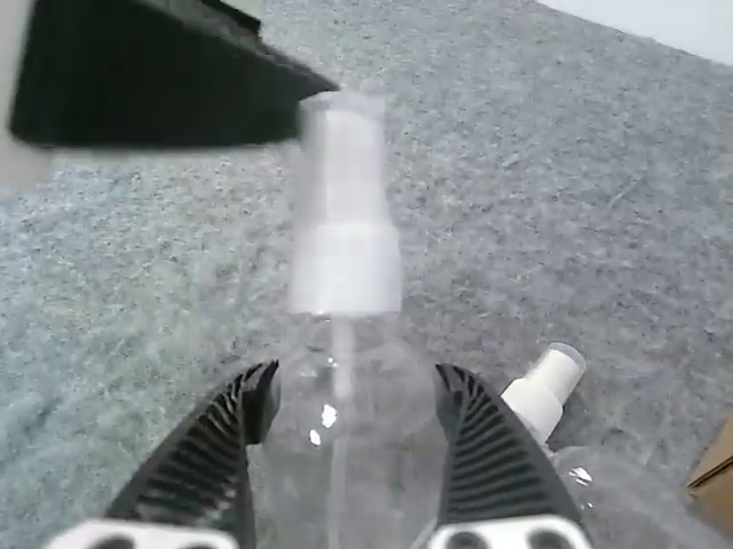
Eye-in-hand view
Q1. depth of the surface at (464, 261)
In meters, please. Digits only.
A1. 0.28

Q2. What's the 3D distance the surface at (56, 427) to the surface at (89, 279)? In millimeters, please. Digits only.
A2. 75

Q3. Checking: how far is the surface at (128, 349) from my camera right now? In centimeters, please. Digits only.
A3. 24

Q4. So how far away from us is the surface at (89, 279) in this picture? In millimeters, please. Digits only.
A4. 260

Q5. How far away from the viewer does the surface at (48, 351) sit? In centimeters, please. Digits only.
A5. 24

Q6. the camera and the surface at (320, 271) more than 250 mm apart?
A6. No

